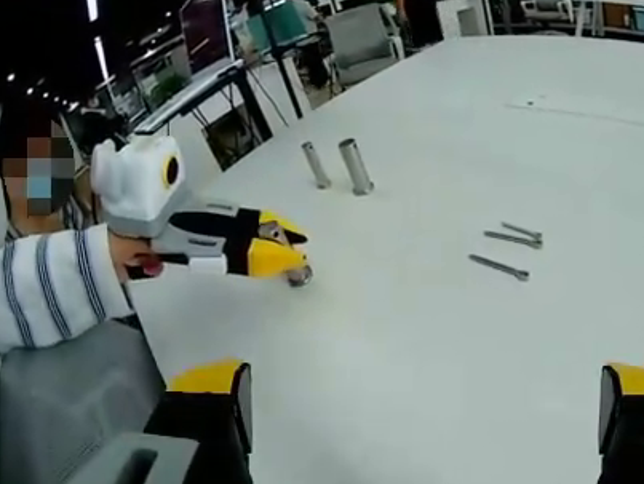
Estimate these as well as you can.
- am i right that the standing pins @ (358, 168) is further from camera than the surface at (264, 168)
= Nope.
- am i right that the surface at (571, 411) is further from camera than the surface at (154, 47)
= Nope.
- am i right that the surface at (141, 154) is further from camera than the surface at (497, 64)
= Nope.
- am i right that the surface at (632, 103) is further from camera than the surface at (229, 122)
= Nope.
